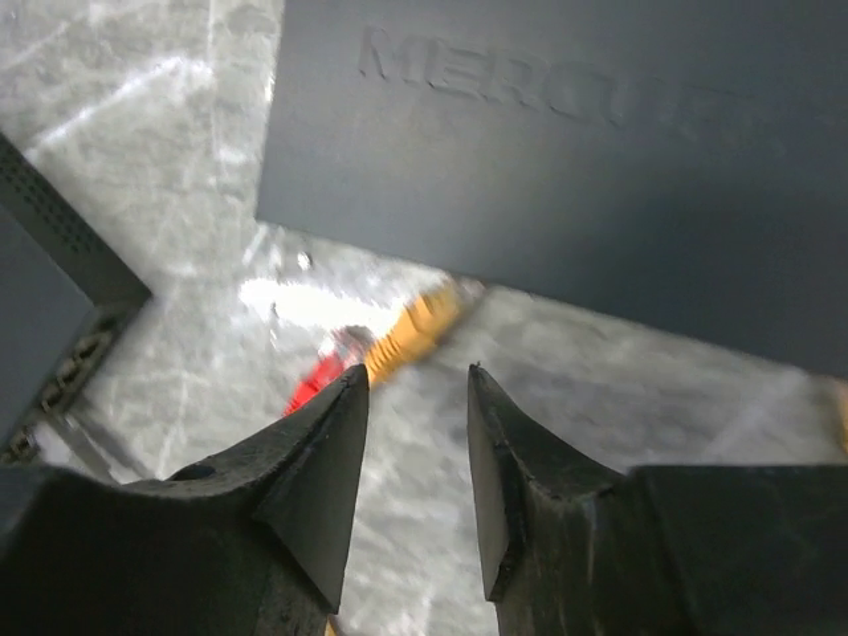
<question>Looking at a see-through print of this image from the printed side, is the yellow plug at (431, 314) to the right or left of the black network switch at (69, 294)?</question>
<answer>right</answer>
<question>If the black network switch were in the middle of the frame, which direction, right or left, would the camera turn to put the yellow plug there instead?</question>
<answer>right</answer>
